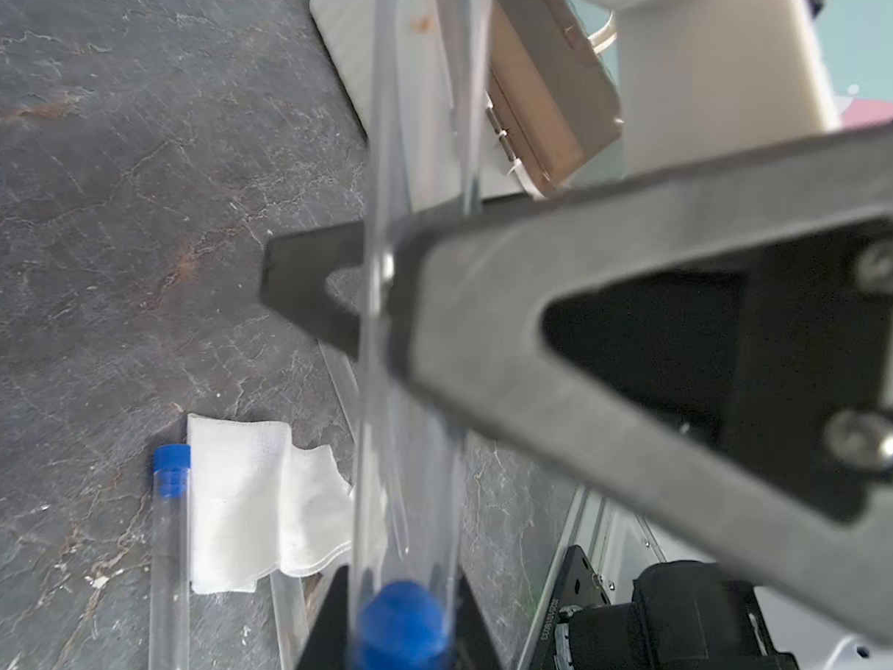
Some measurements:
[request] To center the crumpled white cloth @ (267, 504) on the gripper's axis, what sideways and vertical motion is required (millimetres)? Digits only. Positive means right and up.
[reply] (-62, -100)
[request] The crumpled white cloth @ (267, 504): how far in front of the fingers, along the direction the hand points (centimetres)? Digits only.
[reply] 11.5
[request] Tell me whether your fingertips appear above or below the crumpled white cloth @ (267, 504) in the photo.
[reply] below
